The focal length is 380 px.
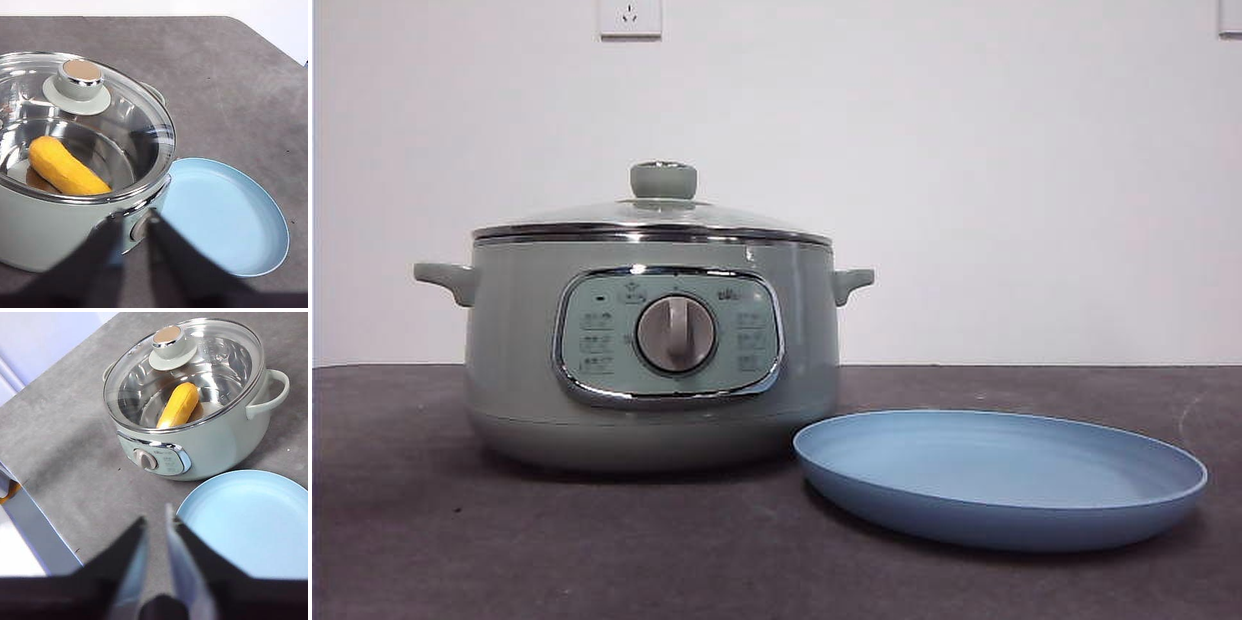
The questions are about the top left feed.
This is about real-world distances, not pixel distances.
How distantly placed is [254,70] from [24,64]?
0.65m

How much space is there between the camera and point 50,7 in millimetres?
853

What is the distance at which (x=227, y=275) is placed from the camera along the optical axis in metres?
0.09

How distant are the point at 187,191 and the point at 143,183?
0.681 ft

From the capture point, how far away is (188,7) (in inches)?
42.96

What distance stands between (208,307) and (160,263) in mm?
39

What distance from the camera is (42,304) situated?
55 millimetres

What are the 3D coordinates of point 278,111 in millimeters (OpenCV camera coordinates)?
(270, -94, 841)

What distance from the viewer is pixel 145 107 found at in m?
0.48

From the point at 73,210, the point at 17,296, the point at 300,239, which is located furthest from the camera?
the point at 300,239

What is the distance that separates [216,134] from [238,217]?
0.20 metres

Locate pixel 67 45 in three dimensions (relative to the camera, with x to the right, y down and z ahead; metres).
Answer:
(-0.180, -0.225, 0.777)

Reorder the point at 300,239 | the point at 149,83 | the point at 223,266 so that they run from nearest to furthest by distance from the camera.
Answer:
the point at 223,266 < the point at 300,239 < the point at 149,83

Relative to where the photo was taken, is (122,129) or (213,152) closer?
(122,129)

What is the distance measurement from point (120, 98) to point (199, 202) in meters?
0.19

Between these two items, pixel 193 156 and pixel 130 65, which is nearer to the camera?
pixel 193 156

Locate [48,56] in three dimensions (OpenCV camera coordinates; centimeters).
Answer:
(-13.2, -12.3, 46.9)

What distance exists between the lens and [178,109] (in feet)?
2.40

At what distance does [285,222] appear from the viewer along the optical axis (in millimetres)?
555

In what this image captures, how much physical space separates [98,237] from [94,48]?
0.75m

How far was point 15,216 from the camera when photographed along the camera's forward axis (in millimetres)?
333

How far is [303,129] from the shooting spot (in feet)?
2.66

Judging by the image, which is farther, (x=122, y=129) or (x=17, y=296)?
(x=122, y=129)
